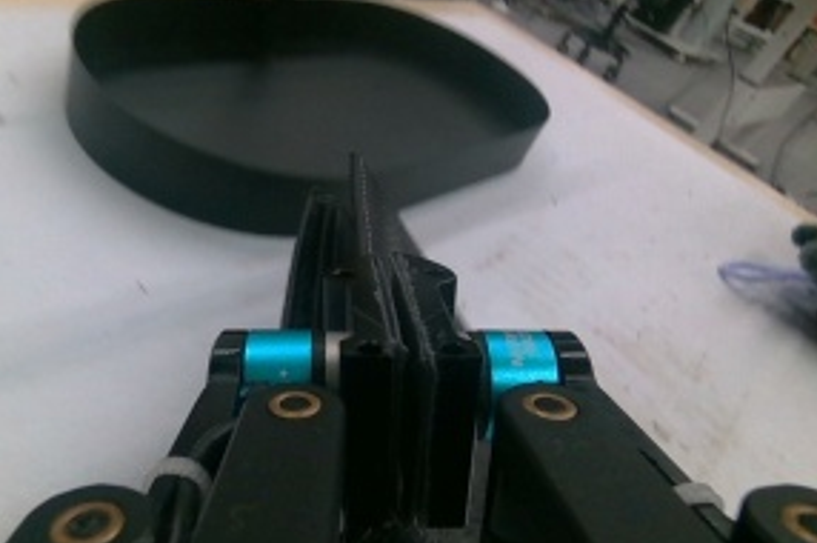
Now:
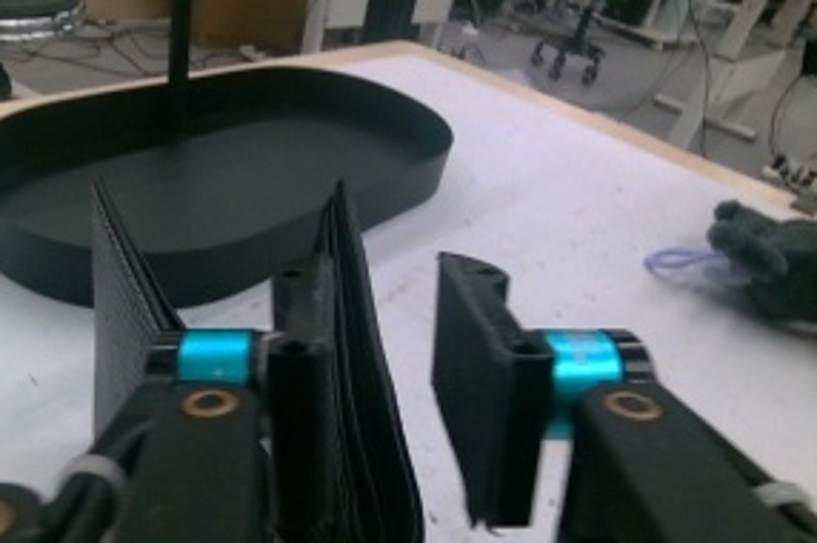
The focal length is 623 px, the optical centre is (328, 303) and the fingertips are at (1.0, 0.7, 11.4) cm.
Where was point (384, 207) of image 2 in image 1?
[473, 170]
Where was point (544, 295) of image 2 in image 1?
[631, 288]
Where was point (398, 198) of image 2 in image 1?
[488, 163]
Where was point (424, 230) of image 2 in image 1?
[513, 200]
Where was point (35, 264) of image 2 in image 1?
[145, 162]
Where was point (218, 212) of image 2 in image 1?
[313, 144]
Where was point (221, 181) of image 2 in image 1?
[315, 112]
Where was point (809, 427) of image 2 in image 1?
out of view
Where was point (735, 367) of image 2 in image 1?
[806, 390]
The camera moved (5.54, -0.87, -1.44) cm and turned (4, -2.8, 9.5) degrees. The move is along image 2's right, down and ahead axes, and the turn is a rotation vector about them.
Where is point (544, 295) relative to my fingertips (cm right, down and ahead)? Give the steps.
Same point in image 1: (631, 288)
Lens distortion: small
Without the rotation = (631, 288) rotated by (-4, 2.8, -9.5) degrees = (666, 278)
Parallax in x = 666 - 544 = 122 px
Pixels from centre = 666 - 328 = 338 px
Depth = (focal length * move right - pixels from centre * move ahead) / parallax = (623 * 5.54 - 338 * (-1.44)) / 122 = (3451.42 - (-486.72)) / 122 = 3938.14 / 122 = 32.3 cm
Right of the camera = (x - centre x) * depth / focal length = (544 - 328) * 32.3 / 623 = 11.2 cm
Down from the camera = (y - centre y) * depth / focal length = (295 - 303) * 32.3 / 623 = -0.4 cm
From the fingertips = (right, down, depth) - fingertips = (11.2, -0.4, 32.3) - (1.0, 0.7, 11.4) = (10.2, -1.1, 20.9) cm
Between the fingers? no
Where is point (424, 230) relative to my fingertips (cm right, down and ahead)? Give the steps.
Same point in image 1: (513, 200)
Lens distortion: small
Without the rotation = (513, 200) rotated by (-4, 2.8, -9.5) degrees = (528, 211)
Parallax in x = 528 - 424 = 104 px
Pixels from centre = 528 - 328 = 200 px
Depth = (focal length * move right - pixels from centre * move ahead) / parallax = (623 * 5.54 - 200 * (-1.44)) / 104 = (3451.42 - (-288)) / 104 = 3739.42 / 104 = 36.0 cm
Right of the camera = (x - centre x) * depth / focal length = (424 - 328) * 36.0 / 623 = 5.5 cm
Down from the camera = (y - centre y) * depth / focal length = (230 - 303) * 36.0 / 623 = -4.2 cm
From the fingertips = (right, down, depth) - fingertips = (5.5, -4.2, 36.0) - (1.0, 0.7, 11.4) = (4.5, -4.9, 24.6) cm
Between the fingers? no
